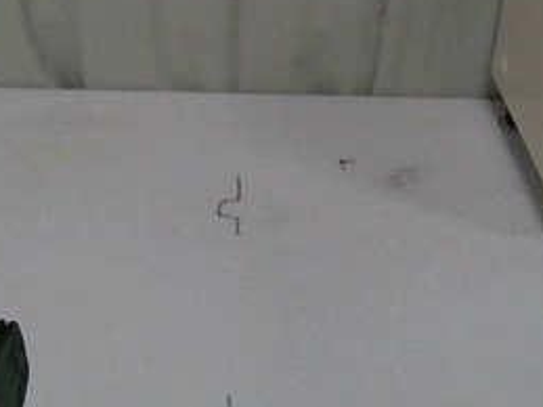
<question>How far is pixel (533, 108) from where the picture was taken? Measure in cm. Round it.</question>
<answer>Maybe 57cm.</answer>
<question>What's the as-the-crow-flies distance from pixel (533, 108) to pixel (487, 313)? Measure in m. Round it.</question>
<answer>~0.16m</answer>
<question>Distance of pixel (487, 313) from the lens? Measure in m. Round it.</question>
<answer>Looks like 0.49m.</answer>
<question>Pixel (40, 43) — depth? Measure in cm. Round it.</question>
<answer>I'd estimate 68cm.</answer>
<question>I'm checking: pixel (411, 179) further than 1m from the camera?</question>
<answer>No.</answer>
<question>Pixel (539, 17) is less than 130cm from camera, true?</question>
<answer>Yes.</answer>
